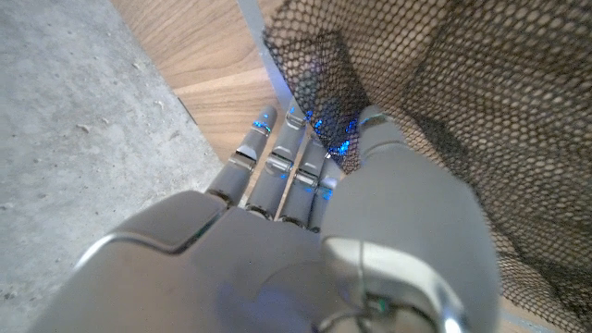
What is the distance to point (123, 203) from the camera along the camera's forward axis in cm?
28.4

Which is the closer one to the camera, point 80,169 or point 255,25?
point 255,25

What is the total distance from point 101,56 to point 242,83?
0.203 metres

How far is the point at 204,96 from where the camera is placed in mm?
263

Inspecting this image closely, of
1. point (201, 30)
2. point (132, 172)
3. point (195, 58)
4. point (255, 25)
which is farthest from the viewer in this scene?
point (132, 172)

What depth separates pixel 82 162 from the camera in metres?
0.251

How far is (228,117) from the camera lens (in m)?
0.263

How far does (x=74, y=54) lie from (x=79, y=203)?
0.533ft

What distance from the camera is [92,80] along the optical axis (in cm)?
25.2

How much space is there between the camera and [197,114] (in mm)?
311

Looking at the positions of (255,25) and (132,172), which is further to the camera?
(132,172)

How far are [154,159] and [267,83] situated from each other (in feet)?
0.754

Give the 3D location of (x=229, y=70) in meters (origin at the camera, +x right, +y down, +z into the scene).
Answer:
(-0.069, -0.094, 0.203)

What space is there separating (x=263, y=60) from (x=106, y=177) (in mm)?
259

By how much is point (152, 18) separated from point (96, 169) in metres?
0.184

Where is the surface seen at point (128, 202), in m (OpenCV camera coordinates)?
(-0.240, 0.037, 0.287)

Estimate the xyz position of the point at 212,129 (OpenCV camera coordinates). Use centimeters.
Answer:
(-13.3, -6.3, 31.3)

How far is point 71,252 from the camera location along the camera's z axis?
0.251 m

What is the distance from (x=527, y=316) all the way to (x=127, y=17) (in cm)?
51.8

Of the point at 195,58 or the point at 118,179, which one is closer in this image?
the point at 195,58

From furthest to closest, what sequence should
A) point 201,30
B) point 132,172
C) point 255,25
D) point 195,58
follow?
1. point 132,172
2. point 195,58
3. point 201,30
4. point 255,25

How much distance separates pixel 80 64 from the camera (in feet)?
0.798

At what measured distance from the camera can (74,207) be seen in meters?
0.249
